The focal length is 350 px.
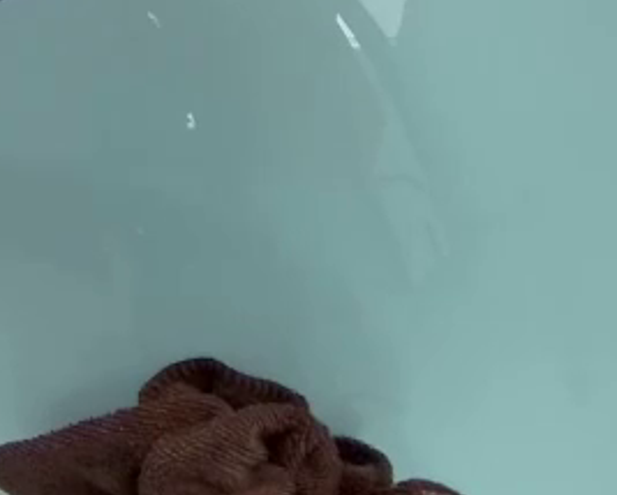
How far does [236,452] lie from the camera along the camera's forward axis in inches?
3.16

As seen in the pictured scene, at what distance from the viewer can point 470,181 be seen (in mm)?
162

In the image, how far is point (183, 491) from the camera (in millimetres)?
74

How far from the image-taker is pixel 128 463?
79mm

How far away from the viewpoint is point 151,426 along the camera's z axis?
0.273ft

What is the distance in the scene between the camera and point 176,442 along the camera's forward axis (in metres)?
0.079

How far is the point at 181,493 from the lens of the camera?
0.240 feet

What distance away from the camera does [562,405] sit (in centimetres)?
16.3
